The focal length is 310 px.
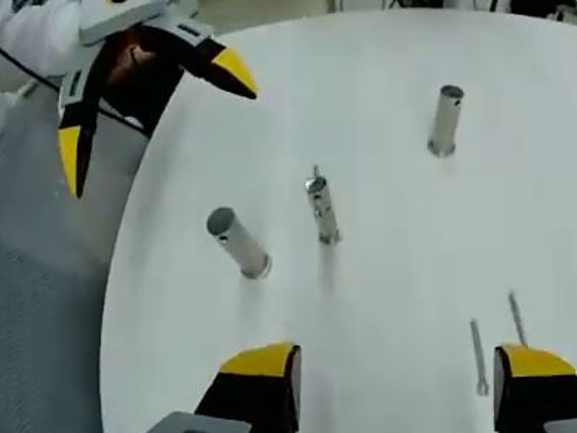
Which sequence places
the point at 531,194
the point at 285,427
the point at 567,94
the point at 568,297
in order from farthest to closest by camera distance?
1. the point at 567,94
2. the point at 531,194
3. the point at 568,297
4. the point at 285,427

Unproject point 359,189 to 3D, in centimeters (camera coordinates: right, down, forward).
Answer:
(5.8, -2.3, 25.4)

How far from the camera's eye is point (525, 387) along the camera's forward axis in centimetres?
6.0

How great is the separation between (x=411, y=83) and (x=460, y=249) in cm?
21.3

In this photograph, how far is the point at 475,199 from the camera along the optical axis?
221mm

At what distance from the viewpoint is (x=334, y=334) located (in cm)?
19.8

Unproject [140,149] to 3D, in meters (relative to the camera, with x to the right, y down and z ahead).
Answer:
(-0.196, -0.081, 0.368)

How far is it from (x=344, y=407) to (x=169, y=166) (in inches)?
11.30

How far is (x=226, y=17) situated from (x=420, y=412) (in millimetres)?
3377

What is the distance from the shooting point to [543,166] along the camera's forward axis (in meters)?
0.218

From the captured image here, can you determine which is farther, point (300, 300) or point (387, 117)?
point (387, 117)

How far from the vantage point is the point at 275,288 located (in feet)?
0.744

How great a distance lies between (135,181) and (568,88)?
1.836 feet

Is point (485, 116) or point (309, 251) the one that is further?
point (485, 116)

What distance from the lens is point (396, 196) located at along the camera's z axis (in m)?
0.241

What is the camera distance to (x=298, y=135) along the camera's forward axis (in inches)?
12.07

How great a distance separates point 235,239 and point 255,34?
17.06 inches

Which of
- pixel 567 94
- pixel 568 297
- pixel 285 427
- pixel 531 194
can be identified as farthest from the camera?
pixel 567 94

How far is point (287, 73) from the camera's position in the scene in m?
0.379

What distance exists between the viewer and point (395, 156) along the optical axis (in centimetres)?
26.4

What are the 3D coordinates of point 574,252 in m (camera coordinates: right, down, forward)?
(0.220, 0.031, 0.170)

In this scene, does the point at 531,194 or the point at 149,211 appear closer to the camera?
the point at 531,194

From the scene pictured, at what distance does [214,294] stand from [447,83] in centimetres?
32.7
